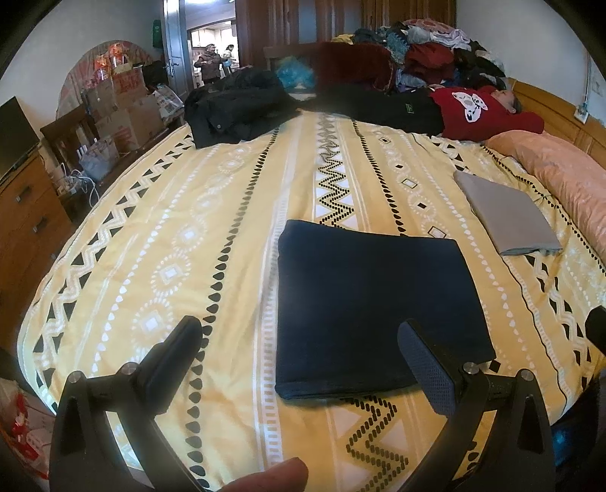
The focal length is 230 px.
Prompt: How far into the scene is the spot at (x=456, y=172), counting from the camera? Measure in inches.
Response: approximately 24.2 in

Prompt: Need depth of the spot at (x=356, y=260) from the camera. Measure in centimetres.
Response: approximately 35.0 cm

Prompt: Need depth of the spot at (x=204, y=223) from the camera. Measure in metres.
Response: approximately 0.457 m

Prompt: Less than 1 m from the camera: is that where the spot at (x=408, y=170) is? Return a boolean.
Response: true

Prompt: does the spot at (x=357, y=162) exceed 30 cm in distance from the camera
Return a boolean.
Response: true

